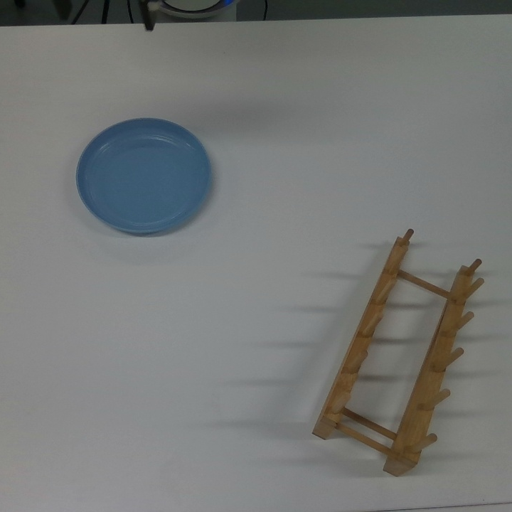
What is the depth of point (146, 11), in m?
0.63
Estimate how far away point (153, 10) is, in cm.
62.7
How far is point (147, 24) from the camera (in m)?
0.64
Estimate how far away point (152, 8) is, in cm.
62.4
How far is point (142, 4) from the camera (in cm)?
61.8
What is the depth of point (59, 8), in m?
0.65
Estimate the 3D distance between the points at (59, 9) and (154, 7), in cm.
10.4
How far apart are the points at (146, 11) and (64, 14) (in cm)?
9.4
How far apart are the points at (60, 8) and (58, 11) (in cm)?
0.4
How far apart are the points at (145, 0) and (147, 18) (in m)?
0.03
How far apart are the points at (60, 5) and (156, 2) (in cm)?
10.1
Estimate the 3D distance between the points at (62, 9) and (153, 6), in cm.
10.2
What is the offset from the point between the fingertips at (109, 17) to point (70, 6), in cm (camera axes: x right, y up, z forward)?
-4.1, 1.3, 0.5
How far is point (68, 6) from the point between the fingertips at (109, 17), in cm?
4.4
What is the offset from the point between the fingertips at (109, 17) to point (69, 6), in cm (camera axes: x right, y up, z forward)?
-4.2, 1.3, 0.3
